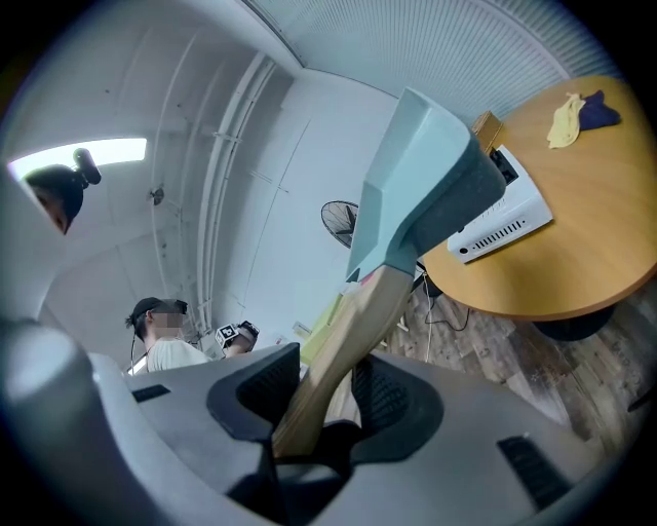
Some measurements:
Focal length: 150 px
(1) How far away does the handle at (344, 349) sit from the point where this was shot, in metres? Tell me briefly.
Solution: Close to 0.08 metres.
(2) Who's closer to the camera, pixel (238, 258) or pixel (459, 352)? Answer in a sentence.
Solution: I'd say pixel (459, 352).
(3) Estimate the distance between the camera and pixel (211, 198). (in metres) Answer in a sentence.
Solution: I'd estimate 1.52 metres.
(4) Estimate, in the real 3D scene, the distance from the handle at (344, 349) to pixel (259, 290). (in metres) Tell me briefly.
Solution: Looks like 2.74 metres.
(5) Calculate the distance from pixel (309, 122) to pixel (459, 352). (in metres) Tell me briefly.
Solution: Approximately 2.39 metres.
